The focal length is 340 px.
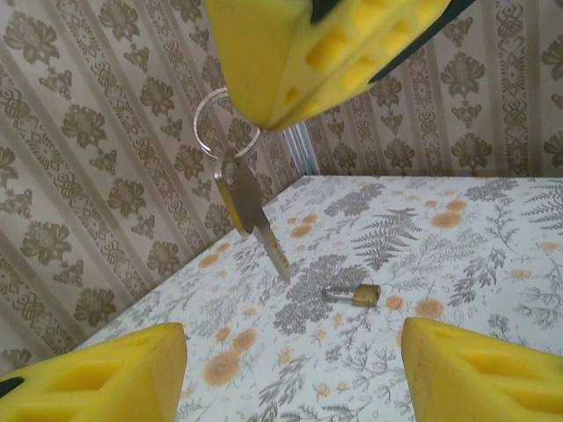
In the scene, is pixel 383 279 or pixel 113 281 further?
pixel 113 281

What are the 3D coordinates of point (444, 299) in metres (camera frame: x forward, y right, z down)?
(0.373, 0.175, 0.096)

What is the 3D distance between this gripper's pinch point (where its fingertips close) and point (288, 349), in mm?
319

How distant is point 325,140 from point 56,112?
54.4cm

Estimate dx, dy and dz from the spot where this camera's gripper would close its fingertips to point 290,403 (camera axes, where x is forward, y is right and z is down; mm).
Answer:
(234, 4, 150)

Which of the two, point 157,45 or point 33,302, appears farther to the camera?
point 157,45

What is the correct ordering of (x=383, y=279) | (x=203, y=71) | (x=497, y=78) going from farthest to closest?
(x=203, y=71) > (x=497, y=78) > (x=383, y=279)

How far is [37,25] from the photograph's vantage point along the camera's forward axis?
0.50m

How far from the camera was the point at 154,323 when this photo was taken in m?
0.52

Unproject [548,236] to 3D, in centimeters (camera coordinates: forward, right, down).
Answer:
(40.1, 31.2, 2.9)

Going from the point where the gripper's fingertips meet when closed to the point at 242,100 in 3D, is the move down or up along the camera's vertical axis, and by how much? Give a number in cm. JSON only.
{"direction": "up", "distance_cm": 6.5}

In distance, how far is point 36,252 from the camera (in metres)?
0.52

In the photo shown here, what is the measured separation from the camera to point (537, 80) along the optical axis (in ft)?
1.60

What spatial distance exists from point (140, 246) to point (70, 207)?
135 mm

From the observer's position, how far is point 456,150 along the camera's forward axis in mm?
628

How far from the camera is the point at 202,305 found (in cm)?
52.0

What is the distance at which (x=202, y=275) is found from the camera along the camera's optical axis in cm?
59.8

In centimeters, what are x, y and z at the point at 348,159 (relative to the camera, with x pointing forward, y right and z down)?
(81.4, 15.3, -12.3)

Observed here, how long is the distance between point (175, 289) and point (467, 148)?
0.57 meters

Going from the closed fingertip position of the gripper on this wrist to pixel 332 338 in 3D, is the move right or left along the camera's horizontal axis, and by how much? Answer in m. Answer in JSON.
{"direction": "right", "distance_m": 0.052}

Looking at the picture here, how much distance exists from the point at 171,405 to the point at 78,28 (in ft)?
2.11

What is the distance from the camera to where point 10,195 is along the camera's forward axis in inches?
19.63

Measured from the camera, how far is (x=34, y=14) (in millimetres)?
501

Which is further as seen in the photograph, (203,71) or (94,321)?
(203,71)

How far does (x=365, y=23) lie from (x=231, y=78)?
1.46 inches

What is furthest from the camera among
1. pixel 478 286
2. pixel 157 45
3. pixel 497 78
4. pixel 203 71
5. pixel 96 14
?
pixel 203 71

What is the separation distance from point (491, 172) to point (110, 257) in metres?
0.69
